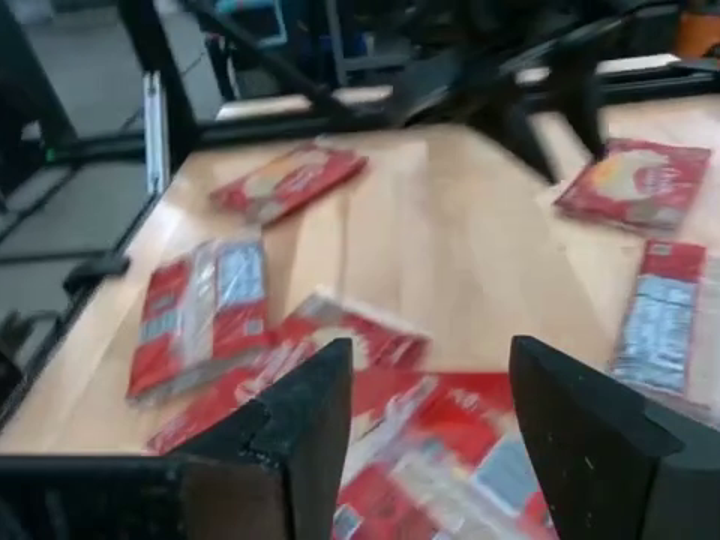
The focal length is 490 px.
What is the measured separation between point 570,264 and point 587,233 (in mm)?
49

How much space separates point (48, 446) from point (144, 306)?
0.123m

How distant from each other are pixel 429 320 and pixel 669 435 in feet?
0.985

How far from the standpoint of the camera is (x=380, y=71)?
9.119 feet

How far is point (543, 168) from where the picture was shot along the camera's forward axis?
294 mm

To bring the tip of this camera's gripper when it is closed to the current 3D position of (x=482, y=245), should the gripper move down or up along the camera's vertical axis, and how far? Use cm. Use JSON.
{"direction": "up", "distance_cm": 4.1}

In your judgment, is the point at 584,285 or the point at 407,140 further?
the point at 407,140

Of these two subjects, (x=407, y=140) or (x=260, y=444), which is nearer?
(x=260, y=444)

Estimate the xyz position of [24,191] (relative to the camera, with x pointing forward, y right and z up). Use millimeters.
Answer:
(2839, -1908, 449)

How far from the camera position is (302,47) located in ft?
8.331

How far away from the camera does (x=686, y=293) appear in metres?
0.326

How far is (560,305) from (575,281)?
3.2 centimetres

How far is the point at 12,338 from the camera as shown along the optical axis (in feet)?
1.189

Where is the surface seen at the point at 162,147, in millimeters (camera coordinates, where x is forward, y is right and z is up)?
(610, -243, 151)

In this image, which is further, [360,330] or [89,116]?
[89,116]

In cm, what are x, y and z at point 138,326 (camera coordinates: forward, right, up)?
(40.3, -18.0, -4.6)

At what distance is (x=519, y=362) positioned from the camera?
98mm

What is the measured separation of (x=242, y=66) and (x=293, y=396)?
275.4cm

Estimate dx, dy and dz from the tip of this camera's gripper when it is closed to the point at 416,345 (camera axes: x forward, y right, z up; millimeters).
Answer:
(223, 23, -33)

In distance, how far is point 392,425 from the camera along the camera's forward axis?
259mm

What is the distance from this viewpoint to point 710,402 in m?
0.258

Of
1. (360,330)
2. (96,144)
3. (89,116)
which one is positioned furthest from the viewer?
(89,116)

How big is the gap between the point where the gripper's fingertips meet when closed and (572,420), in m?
0.038

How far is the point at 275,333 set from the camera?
351mm

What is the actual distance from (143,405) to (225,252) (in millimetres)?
156

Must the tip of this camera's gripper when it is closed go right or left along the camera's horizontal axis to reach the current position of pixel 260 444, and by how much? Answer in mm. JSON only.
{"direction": "left", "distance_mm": 28}

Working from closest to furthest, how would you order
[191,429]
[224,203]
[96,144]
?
[191,429], [224,203], [96,144]
